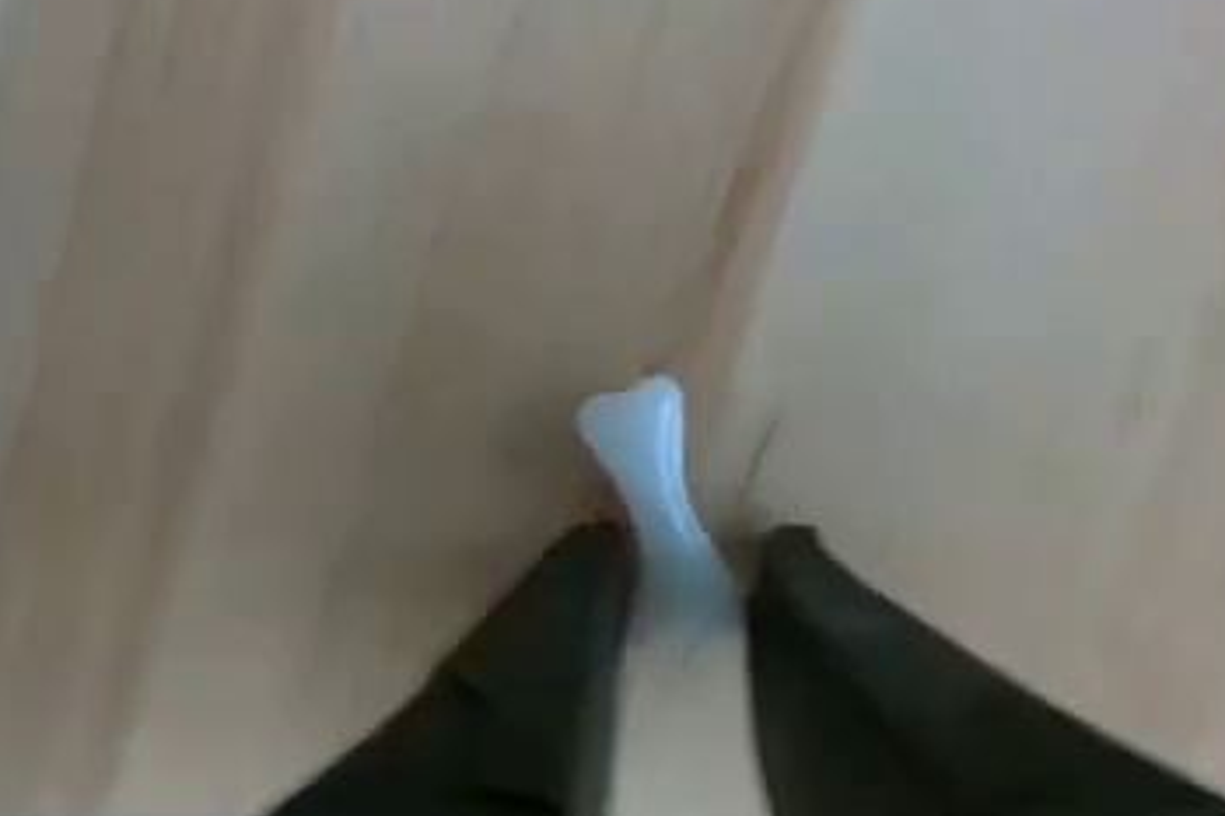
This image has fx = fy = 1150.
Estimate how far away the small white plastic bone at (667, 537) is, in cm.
9.4
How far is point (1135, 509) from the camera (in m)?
0.096
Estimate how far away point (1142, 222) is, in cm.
9.3
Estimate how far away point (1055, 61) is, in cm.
9.0
